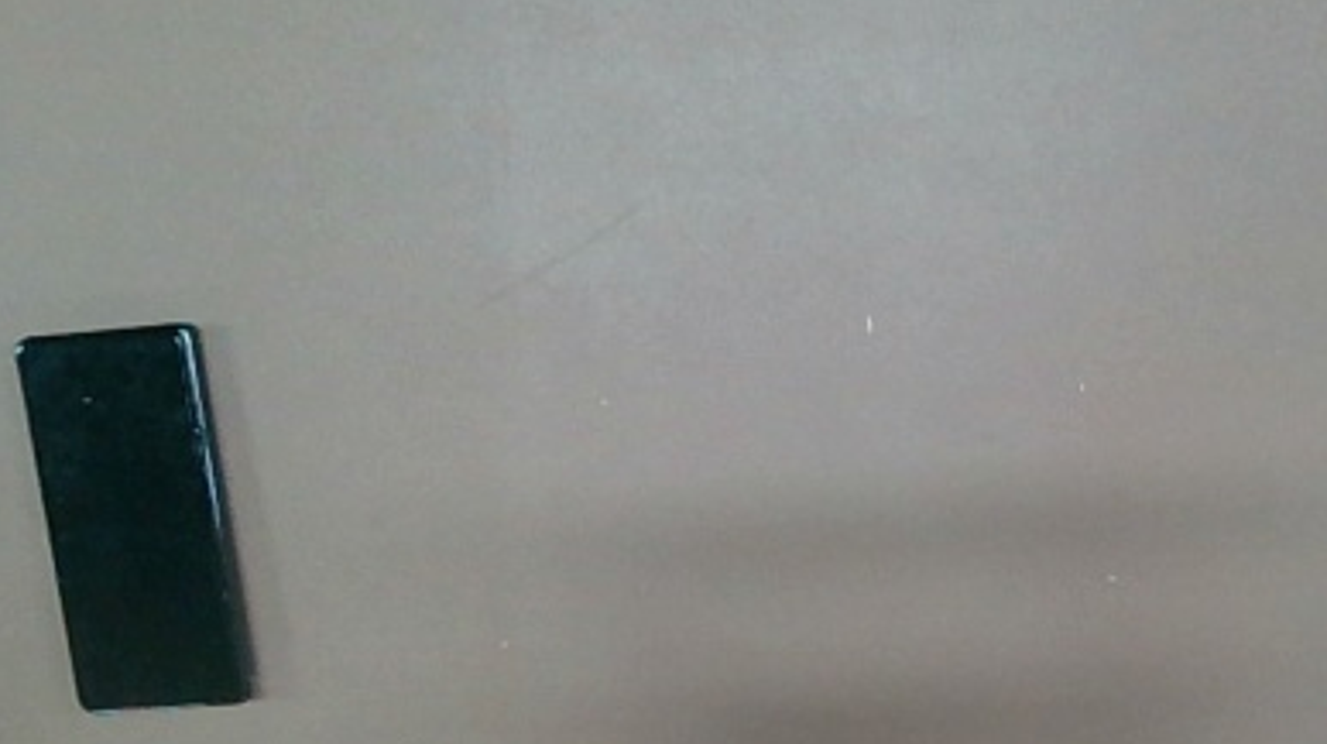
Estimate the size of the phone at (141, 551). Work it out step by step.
Actual size ≈ 15.6 cm
Edges: (105, 332), (167, 704)
Apparent size = sqrt((167 - 105)^2 + (704 - 332)^2) = 377 px
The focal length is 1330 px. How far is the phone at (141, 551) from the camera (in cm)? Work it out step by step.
Depth = focal length * actual size / apparent size = 1330 * 15.6 / 377 = 55.0 cm
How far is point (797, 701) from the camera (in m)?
0.563
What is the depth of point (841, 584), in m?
0.554
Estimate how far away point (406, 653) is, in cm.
56.0
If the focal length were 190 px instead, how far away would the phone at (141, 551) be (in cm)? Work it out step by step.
Depth = focal length * actual size / apparent size = 190 * 15.6 / 377 = 7.9 cm
